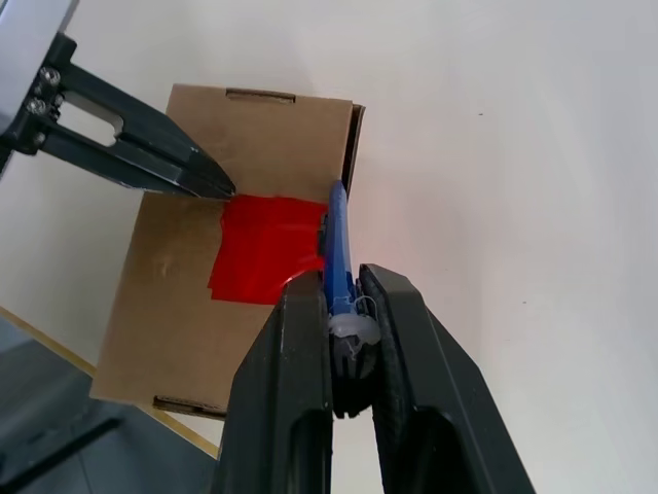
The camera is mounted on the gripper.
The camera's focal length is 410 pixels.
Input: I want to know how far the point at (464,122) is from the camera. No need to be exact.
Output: 25 cm
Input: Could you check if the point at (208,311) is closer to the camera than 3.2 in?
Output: no
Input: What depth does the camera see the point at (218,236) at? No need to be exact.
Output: 16 cm
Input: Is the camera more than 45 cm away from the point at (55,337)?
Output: no
